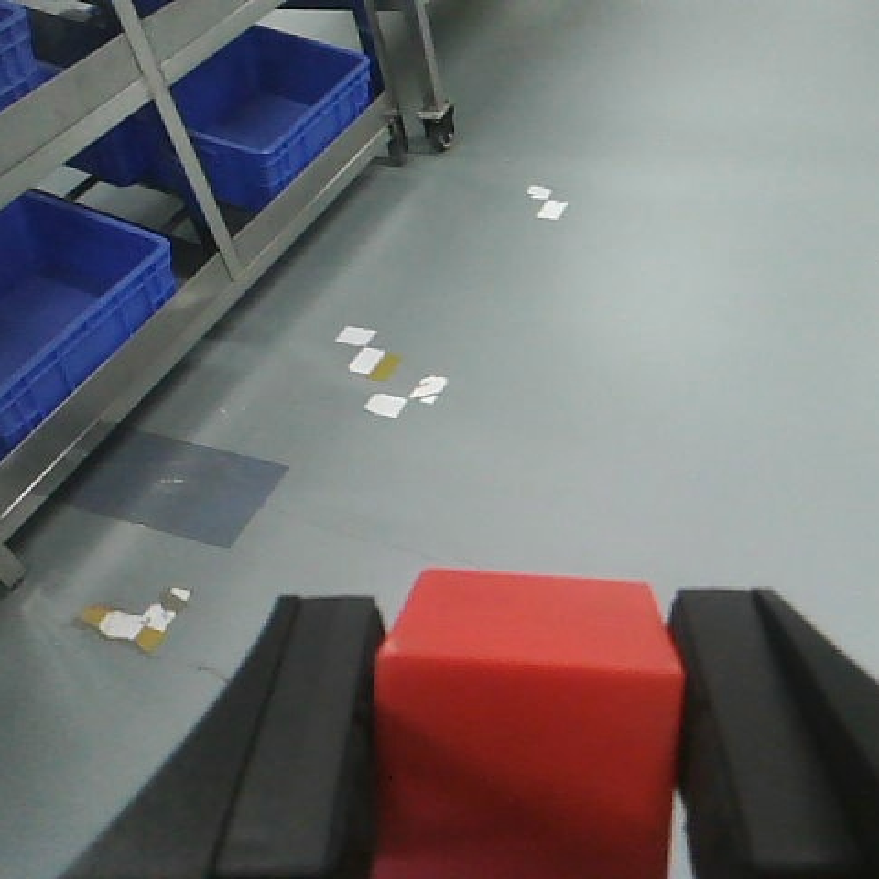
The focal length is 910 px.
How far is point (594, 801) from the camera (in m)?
0.10
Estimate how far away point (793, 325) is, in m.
1.52
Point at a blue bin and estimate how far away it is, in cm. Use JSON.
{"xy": [54, 282], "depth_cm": 170.6}
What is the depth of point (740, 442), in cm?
135.5
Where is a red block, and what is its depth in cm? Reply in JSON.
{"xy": [530, 691], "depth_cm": 10.0}
